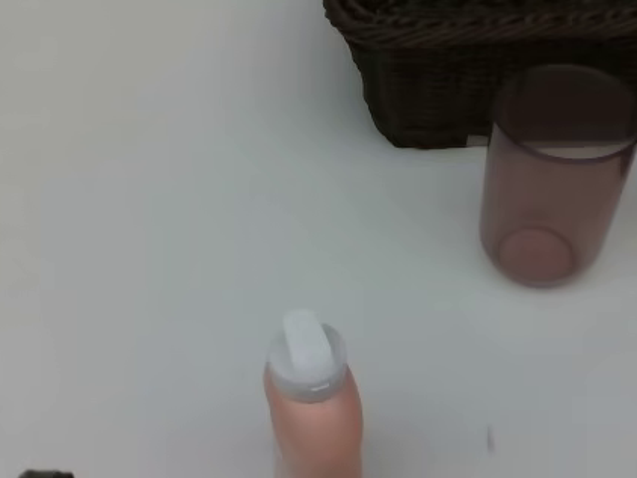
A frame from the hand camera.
Input: Does the spot at <338, 177> appear deeper in the image than the spot at <518, 376>? True or false?
Output: True.
Input: What depth does the camera see the spot at <261, 276> at? No need to be exact. Reply in plain English.
Output: It's 48cm away.
Input: Give me the depth of the spot at <406, 95>. No need to be exact. Reply in plain English.
Output: 50cm or so.
Input: I want to know how far the spot at <406, 95> is from the spot at <518, 376>. No need to be exact. Reply in plain English.
Output: approx 17cm
